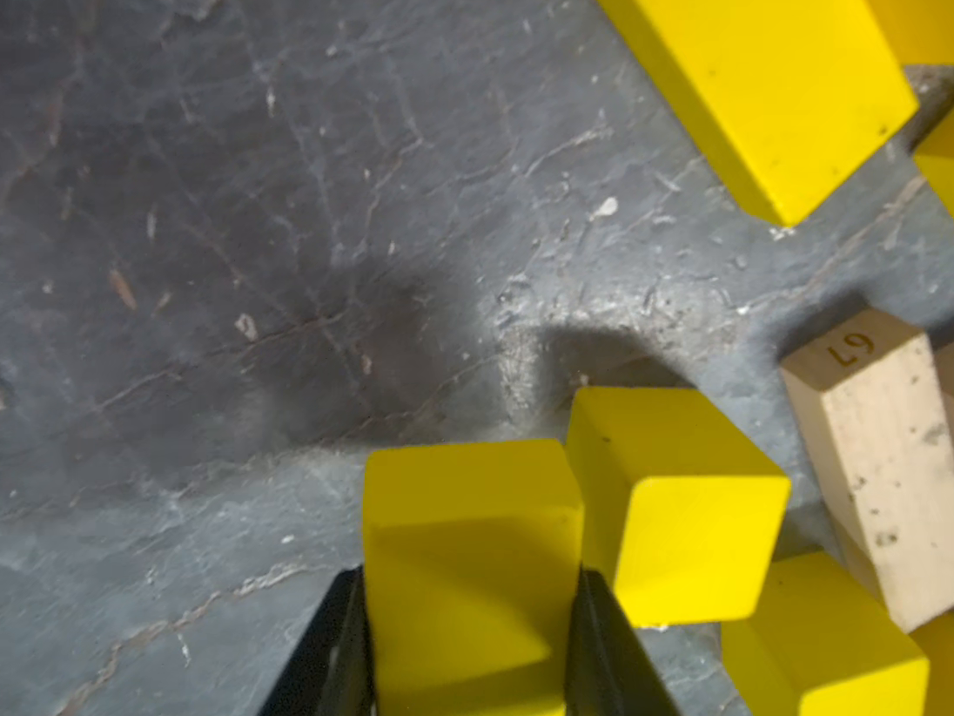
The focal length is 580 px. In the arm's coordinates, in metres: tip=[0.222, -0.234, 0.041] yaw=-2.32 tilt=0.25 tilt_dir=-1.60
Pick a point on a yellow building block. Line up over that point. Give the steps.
Yellow building block: pixel (471, 493)
Where the gripper would land: (464, 607)
Error right in the picture ~ 0.000 m
Error up in the picture ~ 0.025 m
Picture right, in the arm's axes = (cos(yaw), sin(yaw)) = (cos(-2.32), sin(-2.32)) = (-0.681, -0.732)
Picture up, in the arm's axes = (-sin(yaw), cos(yaw)) = (0.732, -0.681)
Move = error right * picture right + error up * picture up = 0.000 * (-0.681, -0.732) + 0.025 * (0.732, -0.681) = (0.018, -0.017) m
Goal = tip + move = (0.222, -0.234) + (0.018, -0.017) = (0.240, -0.251) m
Distance to move = sqrt(0.018**2 + (-0.017)**2) = 0.025 m
Already lined up (within 0.02 m)? 0.025 >= 0.02, so no
